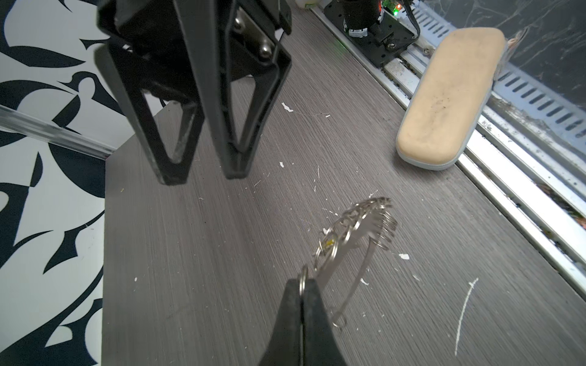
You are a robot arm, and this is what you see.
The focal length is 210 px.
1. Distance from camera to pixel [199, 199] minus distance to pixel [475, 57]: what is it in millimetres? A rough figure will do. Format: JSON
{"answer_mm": 179}
